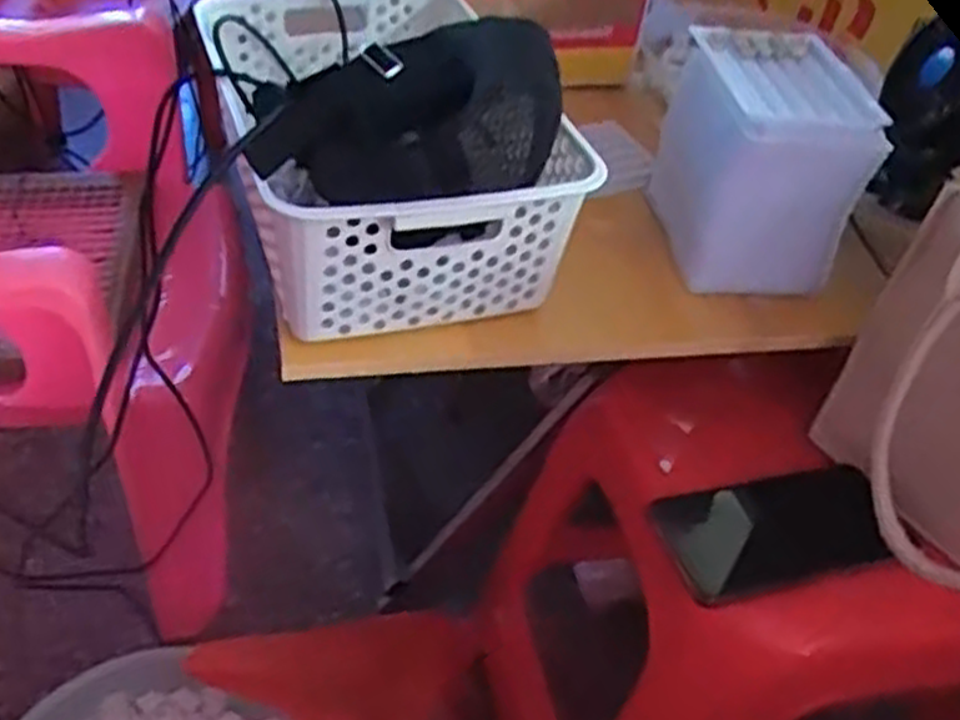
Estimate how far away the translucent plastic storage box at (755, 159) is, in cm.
71.5
